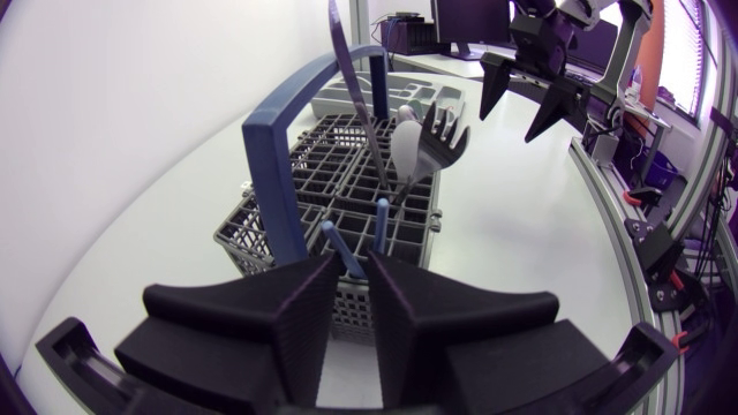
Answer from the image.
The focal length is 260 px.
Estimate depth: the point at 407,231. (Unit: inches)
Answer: 7
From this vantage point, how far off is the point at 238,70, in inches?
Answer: 27
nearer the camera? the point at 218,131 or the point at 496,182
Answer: point at 496,182
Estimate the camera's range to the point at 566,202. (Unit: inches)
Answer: 13
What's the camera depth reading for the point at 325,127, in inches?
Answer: 12
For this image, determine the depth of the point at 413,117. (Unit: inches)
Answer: 10
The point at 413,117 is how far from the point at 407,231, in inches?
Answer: 5
